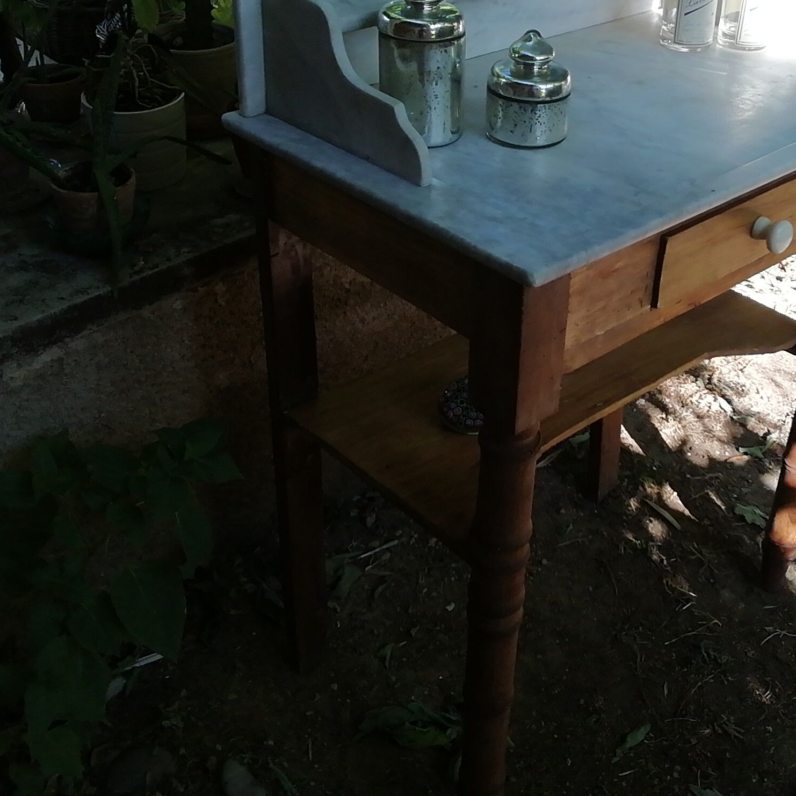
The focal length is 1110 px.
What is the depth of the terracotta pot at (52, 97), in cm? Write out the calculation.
Edges: (19, 88), (84, 88)
Physical size ≈ 10.1 cm
Size in the image = 84 − 19 = 65 px
Depth = focal length × physical size ÷ size in the image = 1110 × 10.1 ÷ 65 = 172.5 cm
